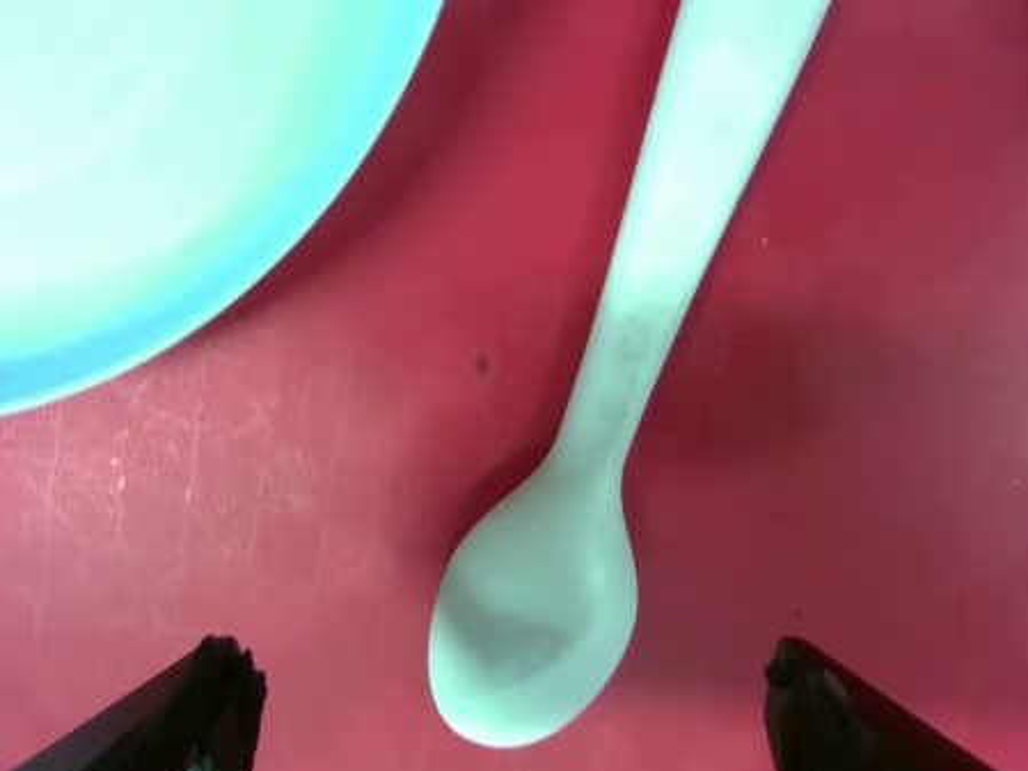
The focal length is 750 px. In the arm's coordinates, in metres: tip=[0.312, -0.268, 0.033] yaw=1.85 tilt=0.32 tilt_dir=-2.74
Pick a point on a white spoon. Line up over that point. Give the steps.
White spoon: at (536, 598)
Going straight down, the gripper lands at: (515, 589)
Gap right in the image ≈ 0.004 m
Gap up in the image ≈ -0.002 m
Image right, in the arm's axes = (cos(yaw), sin(yaw)) = (cos(1.85), sin(1.85)) = (-0.276, 0.961)
Image up, in the arm's axes = (-sin(yaw), cos(yaw)) = (-0.961, -0.276)
Move = gap right × image right + gap up × image up = 0.004 × (-0.276, 0.961) + (-0.002) × (-0.961, -0.276) = (0.001, 0.004) m
Target = tip + move = (0.312, -0.268) + (0.001, 0.004) = (0.313, -0.264) m
Distance to move = √(0.001² + 0.004²) = 0.004 m
Lined up before the move (within 0.02 m)? 0.004 < 0.02, so yes
